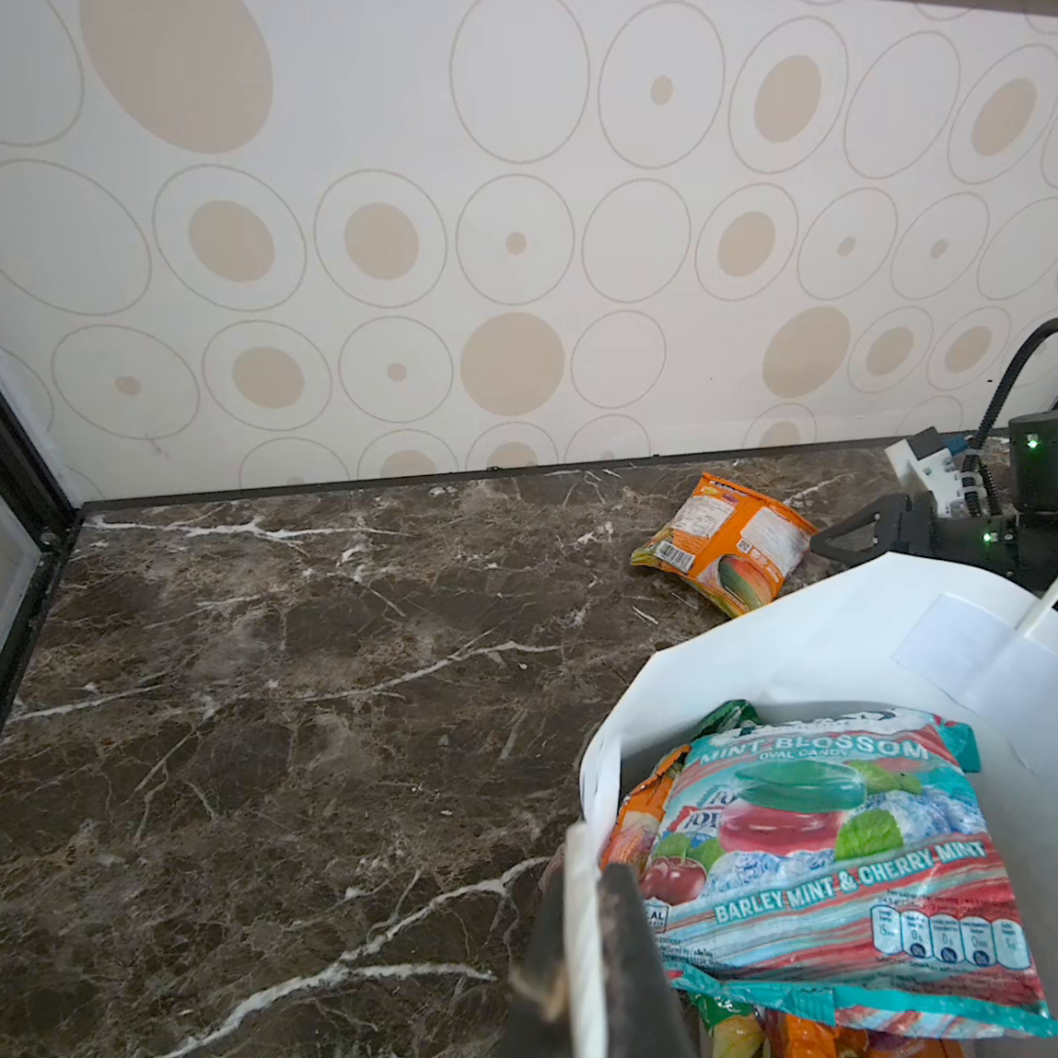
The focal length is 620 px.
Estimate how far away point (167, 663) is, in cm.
47.0
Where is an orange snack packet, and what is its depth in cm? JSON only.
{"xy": [735, 540], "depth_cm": 57.7}
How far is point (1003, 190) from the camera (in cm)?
61.7
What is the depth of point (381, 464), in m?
0.65
